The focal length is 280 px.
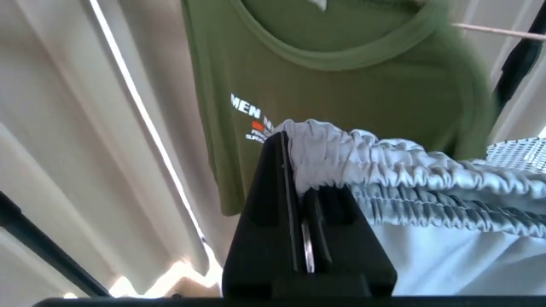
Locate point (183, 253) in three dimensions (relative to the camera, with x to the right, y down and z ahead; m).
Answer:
(-0.261, 0.308, 0.844)

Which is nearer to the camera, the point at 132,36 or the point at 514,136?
the point at 132,36

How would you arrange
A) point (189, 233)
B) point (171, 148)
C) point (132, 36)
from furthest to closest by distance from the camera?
point (189, 233)
point (171, 148)
point (132, 36)

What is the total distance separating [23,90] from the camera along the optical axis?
427 millimetres

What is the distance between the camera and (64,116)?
1.525 feet

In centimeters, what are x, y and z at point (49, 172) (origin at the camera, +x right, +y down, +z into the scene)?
(-41.9, 3.8, 52.5)

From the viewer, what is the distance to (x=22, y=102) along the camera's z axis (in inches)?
17.27

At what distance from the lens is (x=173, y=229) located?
74.5cm

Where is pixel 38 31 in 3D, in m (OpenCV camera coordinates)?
(-0.311, -0.165, 0.374)

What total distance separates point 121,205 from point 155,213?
0.262ft

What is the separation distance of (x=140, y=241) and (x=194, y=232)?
0.143 metres

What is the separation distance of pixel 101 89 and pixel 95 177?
0.214 metres

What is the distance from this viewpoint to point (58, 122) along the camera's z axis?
1.548ft

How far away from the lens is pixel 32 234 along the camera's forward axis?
1.130 ft

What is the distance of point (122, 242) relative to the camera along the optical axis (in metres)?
0.720

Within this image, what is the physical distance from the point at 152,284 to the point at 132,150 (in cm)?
57.2

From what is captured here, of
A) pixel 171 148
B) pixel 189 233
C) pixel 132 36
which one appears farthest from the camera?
pixel 189 233

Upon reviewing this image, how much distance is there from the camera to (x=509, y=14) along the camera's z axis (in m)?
0.602

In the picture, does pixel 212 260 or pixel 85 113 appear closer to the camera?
pixel 85 113

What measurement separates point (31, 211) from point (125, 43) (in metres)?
0.407

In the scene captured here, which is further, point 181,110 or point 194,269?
point 194,269

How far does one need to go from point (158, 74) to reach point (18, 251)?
0.551 m

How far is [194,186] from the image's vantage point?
662mm
